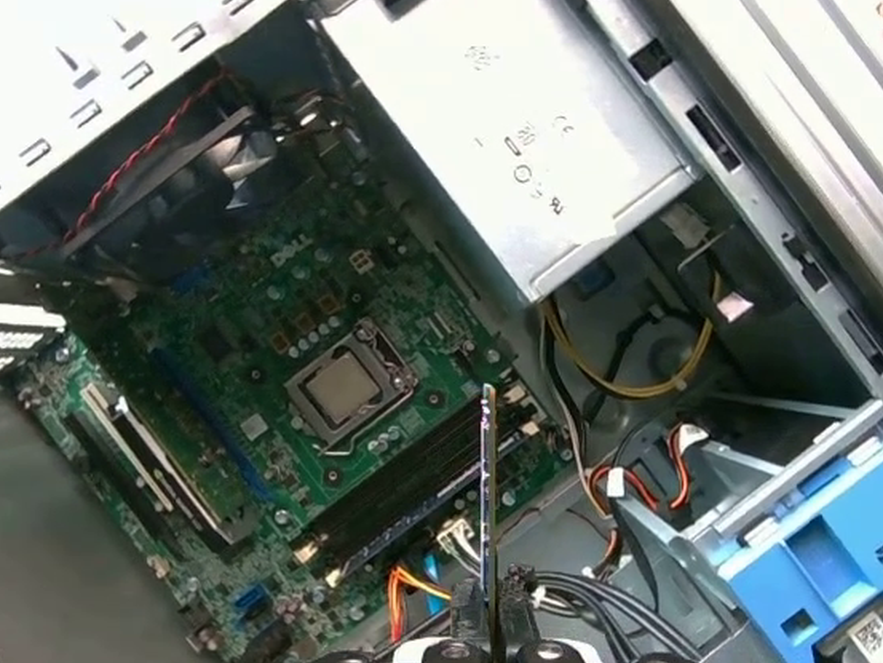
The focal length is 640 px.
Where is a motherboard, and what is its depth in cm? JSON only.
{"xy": [269, 412], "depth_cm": 37.3}
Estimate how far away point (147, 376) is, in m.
0.33
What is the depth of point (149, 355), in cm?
35.5
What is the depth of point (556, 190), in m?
0.23
